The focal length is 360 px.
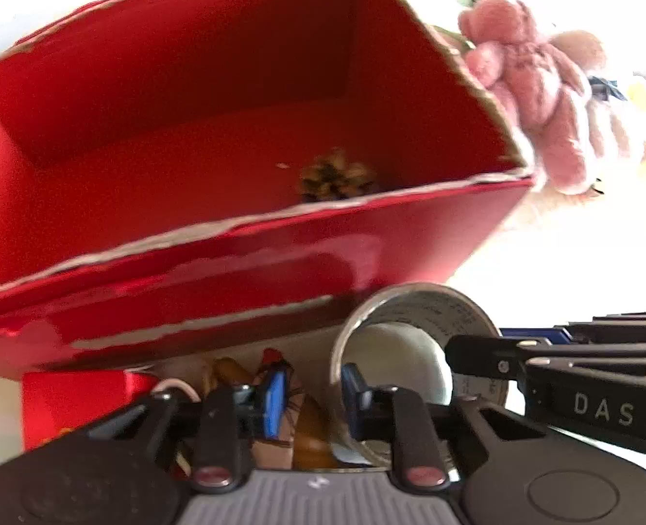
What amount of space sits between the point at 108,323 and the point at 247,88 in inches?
7.93

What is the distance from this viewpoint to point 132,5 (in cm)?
15.2

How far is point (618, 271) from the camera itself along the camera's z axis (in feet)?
0.748

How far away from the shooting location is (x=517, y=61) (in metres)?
0.185

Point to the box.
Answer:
(164, 106)

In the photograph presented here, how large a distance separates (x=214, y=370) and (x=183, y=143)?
0.557ft

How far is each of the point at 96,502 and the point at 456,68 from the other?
6.53 inches

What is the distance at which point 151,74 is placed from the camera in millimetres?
203

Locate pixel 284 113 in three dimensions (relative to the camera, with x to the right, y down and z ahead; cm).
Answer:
(-2.9, -11.4, 26.0)

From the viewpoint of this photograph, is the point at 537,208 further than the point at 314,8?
Yes

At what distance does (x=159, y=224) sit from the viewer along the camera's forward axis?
0.217 metres

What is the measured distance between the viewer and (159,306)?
0.112m

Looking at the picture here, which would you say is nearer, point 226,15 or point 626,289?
point 226,15

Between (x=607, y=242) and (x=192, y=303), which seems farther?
(x=607, y=242)

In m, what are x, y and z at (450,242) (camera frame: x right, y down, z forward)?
(0.048, -0.008, 0.129)

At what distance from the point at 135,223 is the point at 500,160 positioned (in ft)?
0.705

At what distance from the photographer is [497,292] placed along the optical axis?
0.215 m

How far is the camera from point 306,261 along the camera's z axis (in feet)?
0.365
